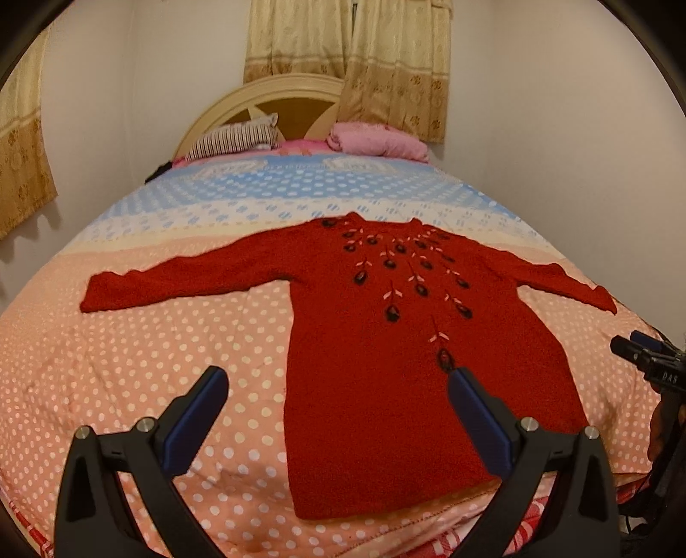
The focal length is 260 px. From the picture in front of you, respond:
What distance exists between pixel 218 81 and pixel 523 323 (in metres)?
2.214

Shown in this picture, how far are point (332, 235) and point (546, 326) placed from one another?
1.292 ft

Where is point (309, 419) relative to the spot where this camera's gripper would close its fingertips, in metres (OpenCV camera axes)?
(-0.021, 0.071, 0.069)

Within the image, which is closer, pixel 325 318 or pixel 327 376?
pixel 327 376

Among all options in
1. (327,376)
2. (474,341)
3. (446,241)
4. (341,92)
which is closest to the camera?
(327,376)

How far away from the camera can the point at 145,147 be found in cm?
150.5

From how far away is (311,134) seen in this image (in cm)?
164.8

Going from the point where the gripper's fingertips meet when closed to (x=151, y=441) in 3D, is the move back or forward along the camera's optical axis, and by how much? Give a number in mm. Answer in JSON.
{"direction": "back", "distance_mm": 76}

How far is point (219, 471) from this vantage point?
164mm

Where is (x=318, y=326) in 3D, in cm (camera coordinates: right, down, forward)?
(-1.8, 3.6, 28.4)

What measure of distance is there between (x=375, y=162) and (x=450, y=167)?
115.4 centimetres

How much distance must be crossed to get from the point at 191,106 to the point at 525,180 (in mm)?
2587

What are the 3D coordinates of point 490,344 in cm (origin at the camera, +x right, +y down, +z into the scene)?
(18.6, 6.1, 26.8)

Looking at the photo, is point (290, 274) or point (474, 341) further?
point (290, 274)

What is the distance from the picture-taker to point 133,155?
4.964ft

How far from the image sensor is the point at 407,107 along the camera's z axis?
4.994ft

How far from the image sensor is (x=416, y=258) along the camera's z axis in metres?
0.416

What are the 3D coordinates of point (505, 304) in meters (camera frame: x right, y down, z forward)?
(0.250, 0.017, 0.324)

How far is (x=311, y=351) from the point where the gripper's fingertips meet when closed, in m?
0.130

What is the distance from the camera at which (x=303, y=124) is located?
159.4cm

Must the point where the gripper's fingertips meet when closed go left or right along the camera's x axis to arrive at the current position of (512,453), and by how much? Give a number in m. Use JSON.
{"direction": "right", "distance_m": 0.052}

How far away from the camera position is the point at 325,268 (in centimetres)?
37.0

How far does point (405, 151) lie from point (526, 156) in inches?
39.55

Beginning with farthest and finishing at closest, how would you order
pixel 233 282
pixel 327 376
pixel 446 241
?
pixel 446 241 > pixel 233 282 > pixel 327 376

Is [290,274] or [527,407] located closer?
[527,407]

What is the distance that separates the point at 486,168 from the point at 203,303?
246.6 cm

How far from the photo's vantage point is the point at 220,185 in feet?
2.569
